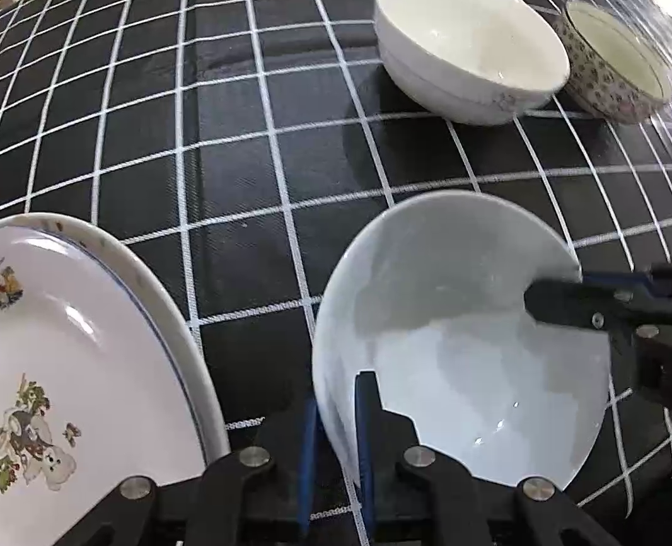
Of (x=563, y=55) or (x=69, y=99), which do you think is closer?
(x=563, y=55)

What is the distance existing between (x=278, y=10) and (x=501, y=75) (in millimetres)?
161

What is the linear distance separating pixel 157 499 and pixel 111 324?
0.254 ft

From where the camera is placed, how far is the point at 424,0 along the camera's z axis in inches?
7.35

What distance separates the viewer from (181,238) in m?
0.173

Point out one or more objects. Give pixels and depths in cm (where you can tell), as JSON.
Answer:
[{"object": "flower-patterned bowl", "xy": [613, 65]}, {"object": "pale white bowl", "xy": [456, 349], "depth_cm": 15.7}, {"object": "black checked tablecloth", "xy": [236, 140], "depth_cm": 19.2}, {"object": "large white bowl", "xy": [468, 45], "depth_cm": 21.1}]

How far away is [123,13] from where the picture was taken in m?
0.223

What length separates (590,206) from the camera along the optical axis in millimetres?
204

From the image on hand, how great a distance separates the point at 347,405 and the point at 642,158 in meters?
0.297

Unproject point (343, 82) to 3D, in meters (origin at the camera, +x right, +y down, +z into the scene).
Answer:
(0.005, -0.114, 0.211)

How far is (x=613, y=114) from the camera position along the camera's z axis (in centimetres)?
20.2

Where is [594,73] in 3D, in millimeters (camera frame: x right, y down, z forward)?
(169, -132, 186)

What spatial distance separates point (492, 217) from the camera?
137 mm

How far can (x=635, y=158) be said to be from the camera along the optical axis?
0.739 ft

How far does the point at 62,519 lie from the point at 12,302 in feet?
0.319

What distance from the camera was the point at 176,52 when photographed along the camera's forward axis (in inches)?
8.28

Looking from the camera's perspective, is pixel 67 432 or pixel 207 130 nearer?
pixel 67 432

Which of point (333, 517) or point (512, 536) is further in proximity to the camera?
point (333, 517)
